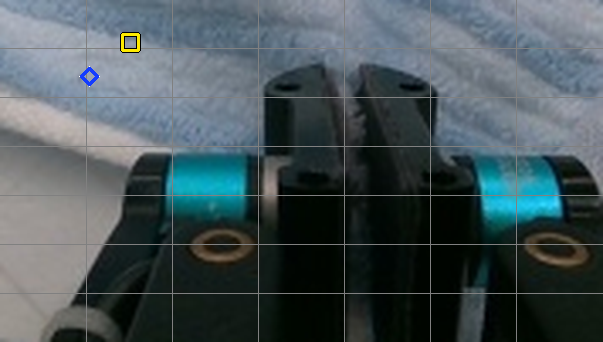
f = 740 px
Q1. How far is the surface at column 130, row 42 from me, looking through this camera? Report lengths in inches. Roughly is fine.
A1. 4

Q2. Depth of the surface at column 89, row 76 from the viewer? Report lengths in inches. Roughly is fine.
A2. 4

